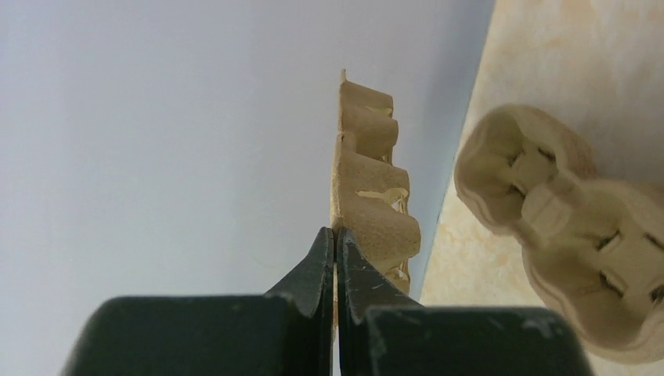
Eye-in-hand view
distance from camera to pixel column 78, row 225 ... 37.2cm.
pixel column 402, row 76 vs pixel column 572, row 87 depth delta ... 14.4cm.
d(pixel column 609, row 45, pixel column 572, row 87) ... 4.1cm.
